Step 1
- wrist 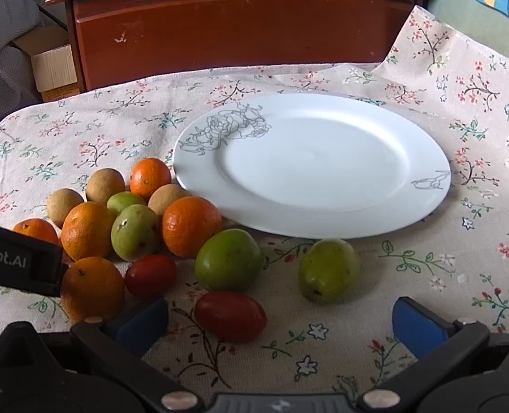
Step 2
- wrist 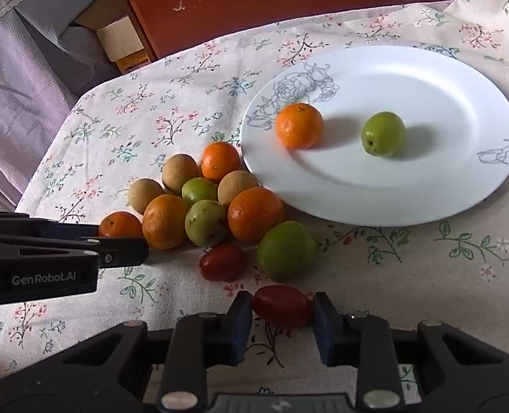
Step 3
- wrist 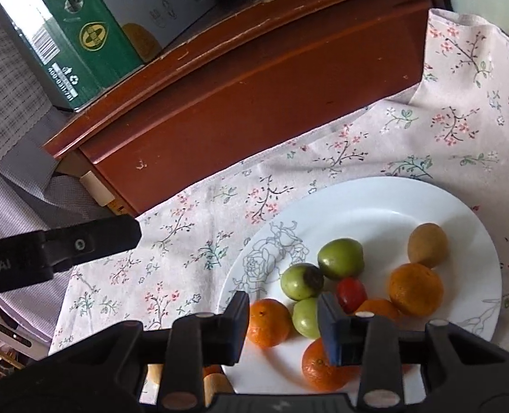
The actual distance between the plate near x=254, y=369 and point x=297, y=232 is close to 12.0 centimeters.
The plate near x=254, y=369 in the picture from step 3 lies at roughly 21.6 centimeters from the camera.
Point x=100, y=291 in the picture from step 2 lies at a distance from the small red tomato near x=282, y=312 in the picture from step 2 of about 14.6 centimeters.
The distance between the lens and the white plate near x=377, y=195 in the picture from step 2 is 19.0 centimeters.
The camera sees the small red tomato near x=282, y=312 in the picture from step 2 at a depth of 14.3 centimeters.
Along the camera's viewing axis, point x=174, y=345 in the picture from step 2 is 7.8 centimeters out.
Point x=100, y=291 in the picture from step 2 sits 22.2 centimeters from the camera.
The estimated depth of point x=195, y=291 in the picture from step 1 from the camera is 16.7 centimeters.
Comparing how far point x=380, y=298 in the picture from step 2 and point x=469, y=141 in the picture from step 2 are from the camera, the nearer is point x=380, y=298 in the picture from step 2.
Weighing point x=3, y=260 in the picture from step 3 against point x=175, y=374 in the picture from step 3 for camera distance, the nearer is point x=175, y=374 in the picture from step 3.
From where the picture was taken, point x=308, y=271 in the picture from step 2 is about 18.3 centimeters away.
